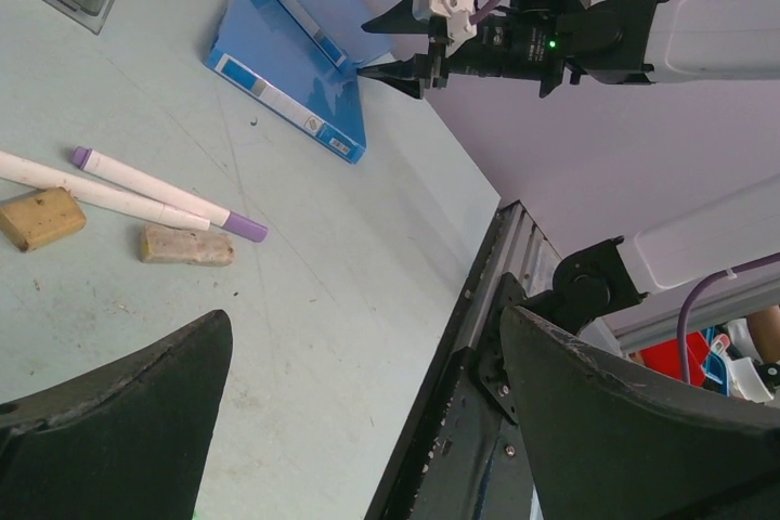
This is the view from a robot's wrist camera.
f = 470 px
[request] Seen from the camera, which direction should I sweep my arm to get from the blue plastic folder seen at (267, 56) over to the small brown block seen at (40, 219): right or left?
[reply] left
[request] To grab the blue plastic folder, should the gripper head left or right in the camera's view?
[reply] left
[request] Pulled directly away from the camera, would the blue plastic folder lead the way ahead of the small brown block seen at (40, 219)?
[reply] yes
[request] If the small brown block seen at (40, 219) is the target, which direction of camera turn would worsen the aim, left or right?
[reply] right
[request] Suppose you list the objects from nearest to farthest relative to the camera. Is the small brown block seen at (40, 219) listed later than the blue plastic folder?
[reply] no
